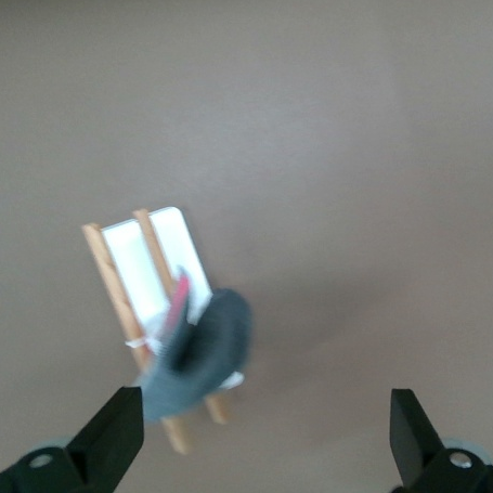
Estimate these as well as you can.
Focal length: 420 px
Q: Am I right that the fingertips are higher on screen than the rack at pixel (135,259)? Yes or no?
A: No
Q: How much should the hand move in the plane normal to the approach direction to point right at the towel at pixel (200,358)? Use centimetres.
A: 7.2 cm left, 5.9 cm down
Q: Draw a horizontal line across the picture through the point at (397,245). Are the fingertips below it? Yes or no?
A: Yes
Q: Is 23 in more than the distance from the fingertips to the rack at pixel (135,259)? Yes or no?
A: Yes
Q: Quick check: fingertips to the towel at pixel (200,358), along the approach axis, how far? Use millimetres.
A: About 195 mm
